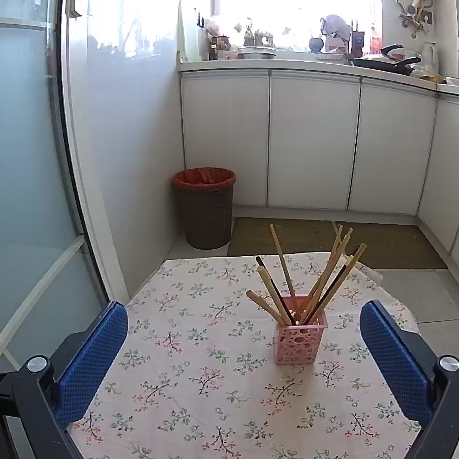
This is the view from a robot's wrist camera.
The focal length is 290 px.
Ranking the brown waste bin and the pink perforated holder by depth, the farther comes out as the brown waste bin.
Judging from the image, the brown waste bin is about 36.9 centimeters long.
The real width of the brown waste bin is roughly 23.5 centimeters.
The Euclidean distance from the chopstick at (293, 303) to the floral cloth at (195, 432) measures 25.9 centimeters.
The vector from the pink perforated holder at (296, 343) to the brown waste bin at (202, 190) has a length of 77.7 centimeters.
